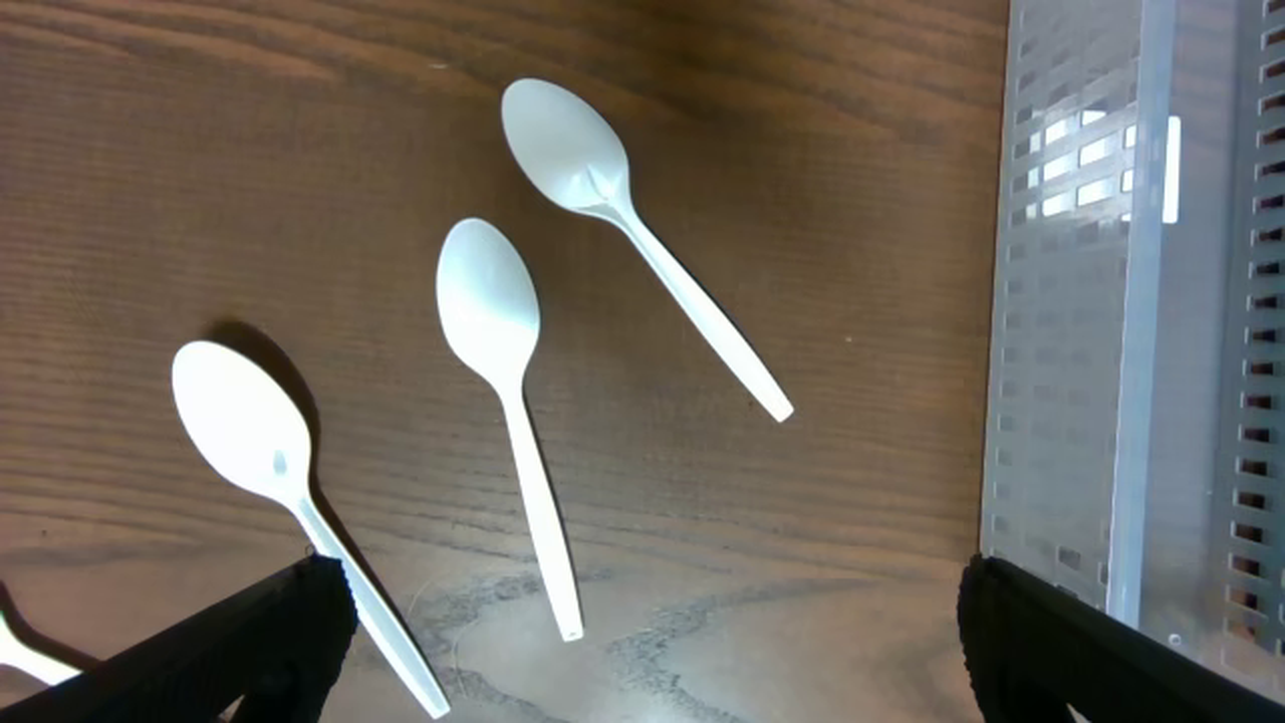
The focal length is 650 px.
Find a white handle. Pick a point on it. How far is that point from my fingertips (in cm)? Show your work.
Where the fingertips would meet: pixel (640, 593), depth ≈ 9.5 cm
White handle: pixel (537, 495), depth ≈ 25.5 cm
Ahead = object depth - fingertip depth = 25.5 - 9.5 = 16.0 cm
Right of the fingertips ≈ -4.2 cm
Down from the fingertips ≈ 1.8 cm
Distance = sqrt(ahead^2 + right^2 + down^2) = sqrt(16.0^2 + (-4.2)^2 + 1.8^2) = 16.6 cm
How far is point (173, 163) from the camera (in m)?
0.24
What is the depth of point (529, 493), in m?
0.26
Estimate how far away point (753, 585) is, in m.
0.26
